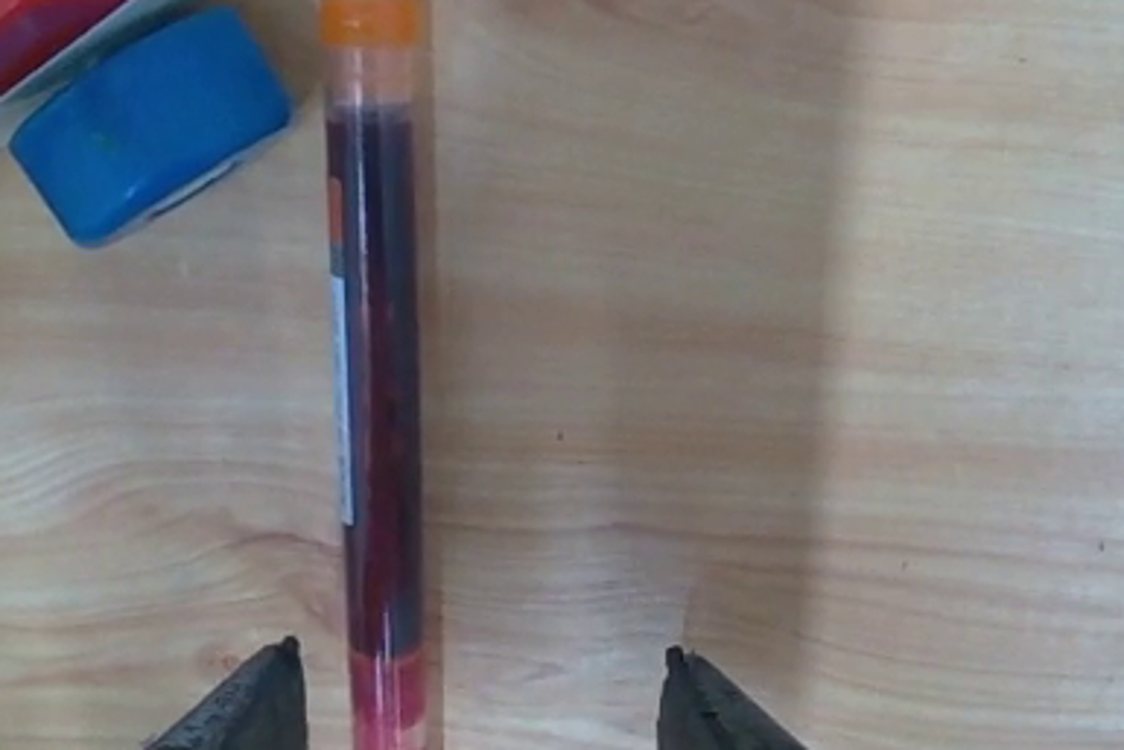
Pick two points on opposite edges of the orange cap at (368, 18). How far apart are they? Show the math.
Physical span ≈ 1.0 cm
Edges: (322, 18), (421, 18)
Span in the image = 421 - 322 = 99 px
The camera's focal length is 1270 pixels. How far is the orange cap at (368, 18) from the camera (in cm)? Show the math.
Depth = focal length × physical span / span in the image = 1270 × 1.0 / 99 = 12.8 cm
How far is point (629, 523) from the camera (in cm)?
15.0
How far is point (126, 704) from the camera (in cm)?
18.4
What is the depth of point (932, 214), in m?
0.126
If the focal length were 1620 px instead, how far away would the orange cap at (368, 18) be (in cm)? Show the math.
Depth = focal length × physical span / span in the image = 1620 × 1.0 / 99 = 16.4 cm
